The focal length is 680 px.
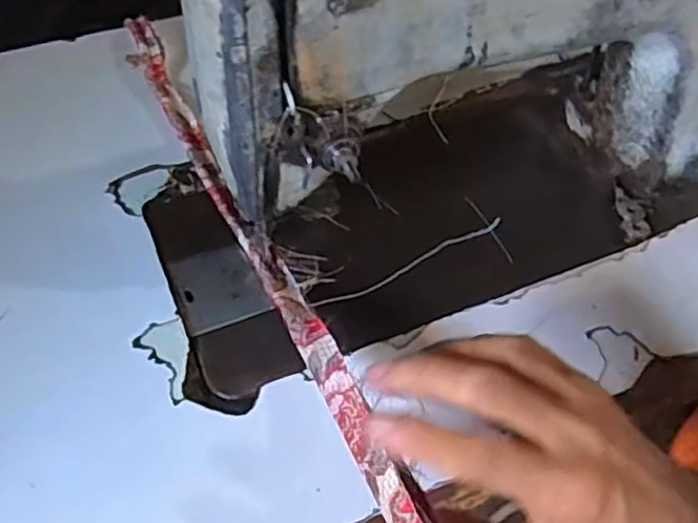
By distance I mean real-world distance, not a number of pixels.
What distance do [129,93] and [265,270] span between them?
0.807ft

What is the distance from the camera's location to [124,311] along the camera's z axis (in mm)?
444

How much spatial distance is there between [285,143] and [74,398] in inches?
7.83

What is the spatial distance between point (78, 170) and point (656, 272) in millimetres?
435

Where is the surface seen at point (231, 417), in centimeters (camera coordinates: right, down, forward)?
(-6.7, 9.0, 39.6)

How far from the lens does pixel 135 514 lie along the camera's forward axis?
35.9 cm

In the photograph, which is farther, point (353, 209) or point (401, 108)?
point (401, 108)

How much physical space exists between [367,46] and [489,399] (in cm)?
17.4

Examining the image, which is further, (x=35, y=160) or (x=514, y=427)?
(x=35, y=160)

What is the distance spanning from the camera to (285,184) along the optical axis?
0.38 m

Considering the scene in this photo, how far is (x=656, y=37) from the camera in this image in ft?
1.39

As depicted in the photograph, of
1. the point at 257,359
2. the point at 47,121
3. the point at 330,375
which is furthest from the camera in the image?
the point at 47,121

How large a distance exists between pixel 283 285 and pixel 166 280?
0.258 feet

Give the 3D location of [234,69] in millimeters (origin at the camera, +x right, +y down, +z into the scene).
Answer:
(-51, -87, 307)

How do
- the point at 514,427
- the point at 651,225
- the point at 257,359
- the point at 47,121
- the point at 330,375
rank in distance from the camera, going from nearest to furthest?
the point at 514,427 < the point at 330,375 < the point at 257,359 < the point at 651,225 < the point at 47,121

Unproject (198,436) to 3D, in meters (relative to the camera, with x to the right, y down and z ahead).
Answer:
(-0.085, 0.098, 0.388)

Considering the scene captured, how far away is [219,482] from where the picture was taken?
14.61 inches

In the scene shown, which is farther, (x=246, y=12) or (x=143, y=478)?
(x=143, y=478)

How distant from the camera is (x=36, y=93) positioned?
596 millimetres

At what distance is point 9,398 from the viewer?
0.41 m

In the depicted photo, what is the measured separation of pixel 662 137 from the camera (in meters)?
0.48

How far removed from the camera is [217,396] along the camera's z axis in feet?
1.34

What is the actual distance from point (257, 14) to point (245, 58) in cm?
2.1
